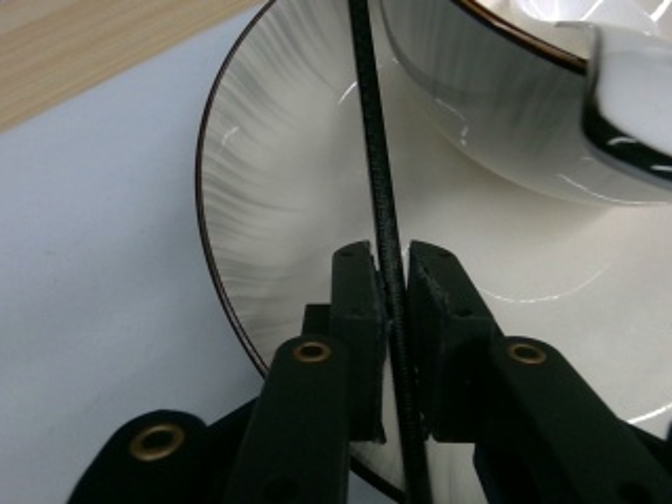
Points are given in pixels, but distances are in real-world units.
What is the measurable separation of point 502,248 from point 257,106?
8.2 centimetres

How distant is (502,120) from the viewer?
0.282 ft

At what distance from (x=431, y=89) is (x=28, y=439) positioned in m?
0.135

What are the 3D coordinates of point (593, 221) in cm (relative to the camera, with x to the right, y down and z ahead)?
(7.7, -0.9, 13.3)

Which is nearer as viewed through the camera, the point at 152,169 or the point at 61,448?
the point at 61,448

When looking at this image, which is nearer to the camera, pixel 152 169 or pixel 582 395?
pixel 582 395

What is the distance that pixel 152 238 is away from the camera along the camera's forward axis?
5.60 inches

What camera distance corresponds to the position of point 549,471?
0.048 metres

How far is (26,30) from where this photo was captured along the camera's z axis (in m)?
0.201

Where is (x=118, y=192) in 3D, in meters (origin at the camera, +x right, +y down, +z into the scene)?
(-0.070, -0.019, 0.149)

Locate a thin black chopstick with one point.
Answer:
(372, 158)

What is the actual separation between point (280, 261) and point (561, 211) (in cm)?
8.4

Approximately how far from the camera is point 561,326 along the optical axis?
12.2cm

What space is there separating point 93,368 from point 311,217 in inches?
2.91

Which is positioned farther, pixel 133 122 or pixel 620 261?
pixel 133 122

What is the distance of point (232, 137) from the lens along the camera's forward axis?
4.85 inches

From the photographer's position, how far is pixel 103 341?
0.131 m

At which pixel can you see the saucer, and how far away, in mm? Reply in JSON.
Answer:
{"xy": [274, 229], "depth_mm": 125}

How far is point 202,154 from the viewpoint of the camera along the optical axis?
114 mm
